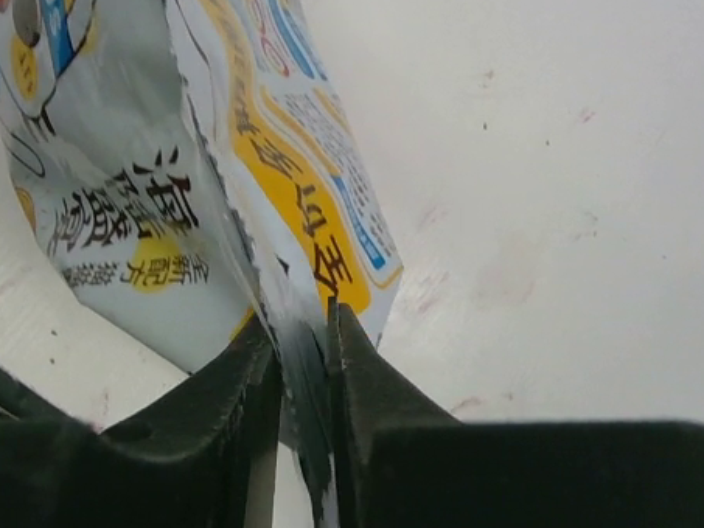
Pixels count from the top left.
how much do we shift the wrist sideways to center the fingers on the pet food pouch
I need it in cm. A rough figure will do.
3 centimeters left
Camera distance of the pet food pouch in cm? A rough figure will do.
Approx. 15 centimeters
